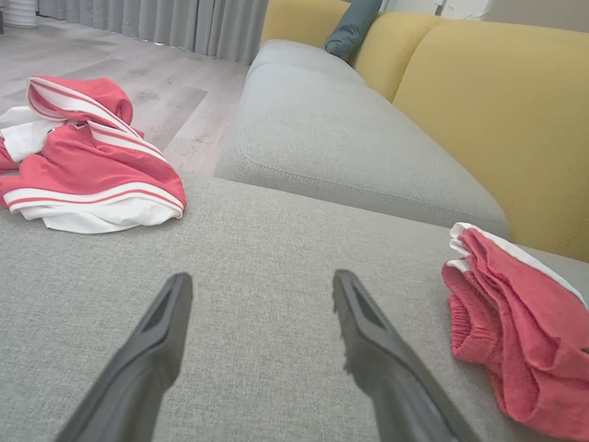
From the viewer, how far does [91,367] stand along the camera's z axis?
0.180m

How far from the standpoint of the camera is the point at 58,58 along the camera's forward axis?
214.6cm

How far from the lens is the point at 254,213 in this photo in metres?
0.373

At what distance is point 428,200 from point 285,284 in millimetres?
464

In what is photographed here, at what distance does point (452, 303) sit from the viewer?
27.9cm

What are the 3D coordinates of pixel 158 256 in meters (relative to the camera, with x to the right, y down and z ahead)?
(-0.107, 0.028, 0.271)

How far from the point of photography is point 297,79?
1.221 metres

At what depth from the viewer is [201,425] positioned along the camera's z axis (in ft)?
0.563

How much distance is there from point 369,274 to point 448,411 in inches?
10.29

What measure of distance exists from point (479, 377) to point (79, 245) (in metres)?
0.310

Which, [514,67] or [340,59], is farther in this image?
[340,59]

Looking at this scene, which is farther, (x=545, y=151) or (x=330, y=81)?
(x=330, y=81)

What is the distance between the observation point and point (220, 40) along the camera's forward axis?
11.538 feet

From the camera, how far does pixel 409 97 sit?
1.447 metres

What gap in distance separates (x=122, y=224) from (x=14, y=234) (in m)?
0.081

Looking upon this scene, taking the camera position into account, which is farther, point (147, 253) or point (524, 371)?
point (147, 253)

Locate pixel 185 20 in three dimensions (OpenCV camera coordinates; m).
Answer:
(-1.031, -1.889, 3.403)

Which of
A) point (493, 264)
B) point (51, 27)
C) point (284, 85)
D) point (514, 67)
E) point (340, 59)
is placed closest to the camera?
point (493, 264)

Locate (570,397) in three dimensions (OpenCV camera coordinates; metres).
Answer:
(0.153, 0.098, 0.197)

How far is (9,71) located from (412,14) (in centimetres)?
202.2

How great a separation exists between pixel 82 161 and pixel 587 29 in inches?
57.16

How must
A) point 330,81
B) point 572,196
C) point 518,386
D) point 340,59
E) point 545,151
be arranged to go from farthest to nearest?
point 340,59
point 330,81
point 545,151
point 572,196
point 518,386

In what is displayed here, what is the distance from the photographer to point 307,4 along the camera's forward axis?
2.576m
